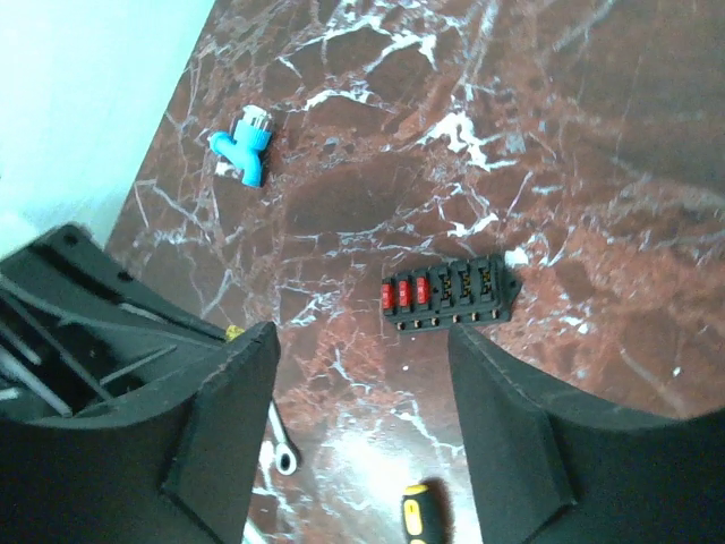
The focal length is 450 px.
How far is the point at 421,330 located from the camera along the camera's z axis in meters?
0.357

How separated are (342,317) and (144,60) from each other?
50.6 centimetres

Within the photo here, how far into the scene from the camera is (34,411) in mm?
249

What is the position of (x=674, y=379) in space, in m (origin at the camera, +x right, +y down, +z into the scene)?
(0.187, 0.063, 0.267)

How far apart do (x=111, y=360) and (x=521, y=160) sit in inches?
12.40

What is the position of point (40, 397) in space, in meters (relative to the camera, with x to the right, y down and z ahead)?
(-0.180, 0.067, 0.243)

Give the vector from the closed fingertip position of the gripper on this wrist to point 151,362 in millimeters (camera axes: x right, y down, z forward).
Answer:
(-111, 29, 92)

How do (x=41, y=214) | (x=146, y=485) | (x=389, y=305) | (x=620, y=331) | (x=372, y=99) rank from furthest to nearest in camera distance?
1. (x=41, y=214)
2. (x=372, y=99)
3. (x=389, y=305)
4. (x=620, y=331)
5. (x=146, y=485)

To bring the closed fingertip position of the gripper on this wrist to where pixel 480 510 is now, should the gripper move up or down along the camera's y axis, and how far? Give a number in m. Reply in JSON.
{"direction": "down", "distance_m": 0.041}

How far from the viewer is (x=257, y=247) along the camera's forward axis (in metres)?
0.489

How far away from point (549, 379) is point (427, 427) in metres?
0.269

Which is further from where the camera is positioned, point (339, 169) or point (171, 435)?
point (339, 169)

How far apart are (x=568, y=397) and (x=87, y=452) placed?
0.250 ft

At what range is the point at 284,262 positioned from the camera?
46.2cm

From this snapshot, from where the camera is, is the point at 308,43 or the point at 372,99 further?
the point at 308,43

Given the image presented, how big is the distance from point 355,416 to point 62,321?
0.763 feet

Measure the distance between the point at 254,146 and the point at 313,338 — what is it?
0.229 m

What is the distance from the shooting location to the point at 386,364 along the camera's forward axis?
0.373 metres

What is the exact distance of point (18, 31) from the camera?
0.539 metres

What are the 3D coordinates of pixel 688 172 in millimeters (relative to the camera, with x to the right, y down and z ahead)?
(209, -67, 285)

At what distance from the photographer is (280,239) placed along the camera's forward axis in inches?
18.59

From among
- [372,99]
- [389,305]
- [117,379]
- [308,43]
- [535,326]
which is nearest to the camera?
[117,379]

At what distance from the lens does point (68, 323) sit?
0.230 metres

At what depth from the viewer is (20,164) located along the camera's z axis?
0.616 metres

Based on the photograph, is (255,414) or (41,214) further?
(41,214)

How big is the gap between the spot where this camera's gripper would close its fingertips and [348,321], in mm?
257

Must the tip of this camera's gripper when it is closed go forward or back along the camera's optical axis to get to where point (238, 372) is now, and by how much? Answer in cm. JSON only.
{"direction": "back", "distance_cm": 4.2}
